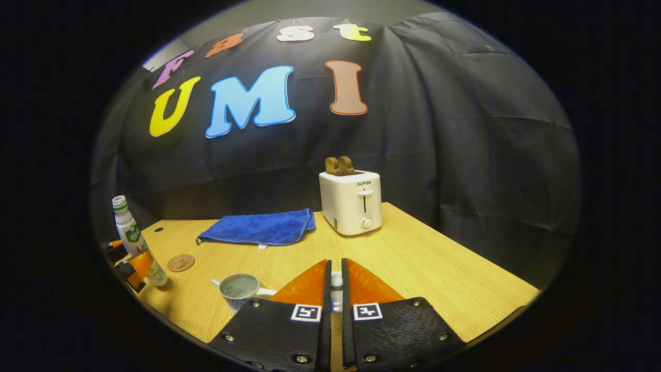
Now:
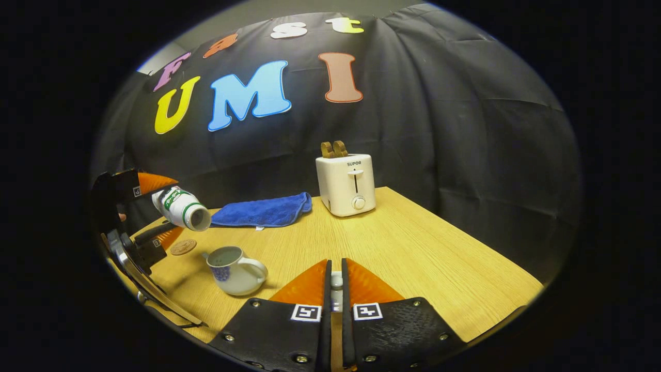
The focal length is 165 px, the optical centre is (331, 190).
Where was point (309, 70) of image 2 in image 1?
[314, 77]
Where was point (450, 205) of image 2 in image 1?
[450, 221]
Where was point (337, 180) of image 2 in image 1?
[346, 200]
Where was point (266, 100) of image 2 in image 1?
[269, 108]
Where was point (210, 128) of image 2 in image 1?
[208, 134]
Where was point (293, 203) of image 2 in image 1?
[296, 221]
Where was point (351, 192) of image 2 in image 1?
[359, 212]
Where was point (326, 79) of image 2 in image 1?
[332, 89]
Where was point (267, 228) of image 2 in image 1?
[271, 246]
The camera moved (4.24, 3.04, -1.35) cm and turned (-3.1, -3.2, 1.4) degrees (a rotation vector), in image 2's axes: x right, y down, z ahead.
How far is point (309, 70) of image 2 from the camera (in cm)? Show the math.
Same point in image 1: (314, 77)
Lens distortion: too large to triangulate
Depth ~ 52.6 cm
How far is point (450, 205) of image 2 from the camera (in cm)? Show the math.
Same point in image 1: (450, 221)
Lens distortion: too large to triangulate
Depth ~ 47.8 cm
